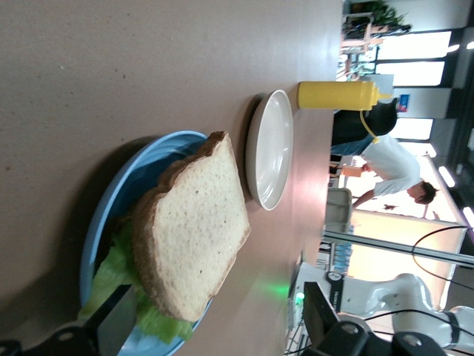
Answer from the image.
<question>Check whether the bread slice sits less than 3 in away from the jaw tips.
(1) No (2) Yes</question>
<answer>(2)</answer>
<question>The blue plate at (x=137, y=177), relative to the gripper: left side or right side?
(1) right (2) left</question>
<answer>(2)</answer>
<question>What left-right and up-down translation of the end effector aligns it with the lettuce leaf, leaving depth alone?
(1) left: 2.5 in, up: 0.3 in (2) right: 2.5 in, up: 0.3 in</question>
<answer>(1)</answer>
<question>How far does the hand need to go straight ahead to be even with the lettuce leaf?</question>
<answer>0.3 in.</answer>
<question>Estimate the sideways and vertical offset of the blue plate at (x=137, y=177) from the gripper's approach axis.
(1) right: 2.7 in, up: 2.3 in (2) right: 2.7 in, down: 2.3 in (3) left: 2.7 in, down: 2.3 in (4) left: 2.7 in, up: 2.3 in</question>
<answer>(4)</answer>
